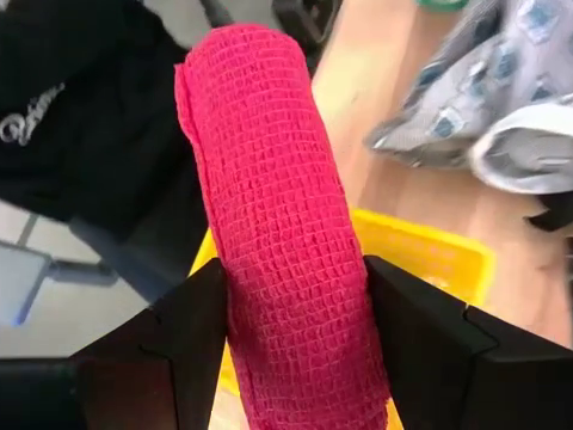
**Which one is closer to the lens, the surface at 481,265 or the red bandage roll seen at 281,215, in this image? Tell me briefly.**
The red bandage roll seen at 281,215, it seems.

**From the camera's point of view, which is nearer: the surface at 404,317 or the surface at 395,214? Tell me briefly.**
Looks like the surface at 404,317.

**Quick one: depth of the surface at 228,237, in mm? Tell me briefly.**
Estimated at 92 millimeters.

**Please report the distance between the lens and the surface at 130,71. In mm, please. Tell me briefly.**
554 millimeters, roughly.

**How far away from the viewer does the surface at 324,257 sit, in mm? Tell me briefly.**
Roughly 87 millimeters.

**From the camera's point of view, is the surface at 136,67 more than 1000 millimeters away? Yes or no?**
No

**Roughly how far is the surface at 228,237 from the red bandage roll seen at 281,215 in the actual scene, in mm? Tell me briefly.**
I get 14 millimeters.

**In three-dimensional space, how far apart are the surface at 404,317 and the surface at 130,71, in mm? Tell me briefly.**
Roughly 583 millimeters in a straight line.

